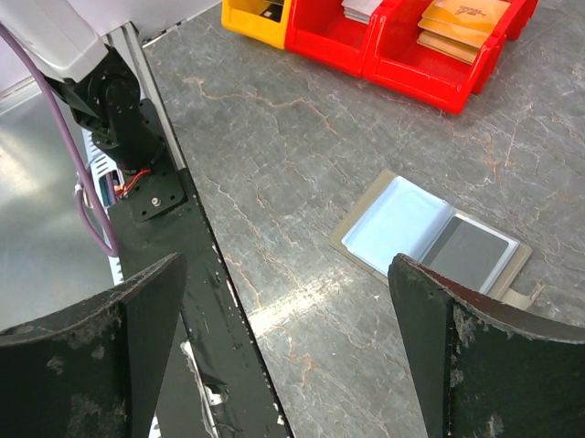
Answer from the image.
Looking through the camera, point (43, 194) is about fifty centimetres away.
The camera sees point (261, 100) at a depth of forty-eight centimetres.
Looking through the camera, point (207, 209) is about forty-three centimetres away.
The camera is separated from point (468, 291) by ten centimetres.
The distance of point (563, 35) from point (66, 286) is about sixty-five centimetres.
Comparing point (563, 35) and point (154, 59), the more distant object is point (154, 59).
From the look of it, point (66, 286) is forty-three centimetres from the camera.
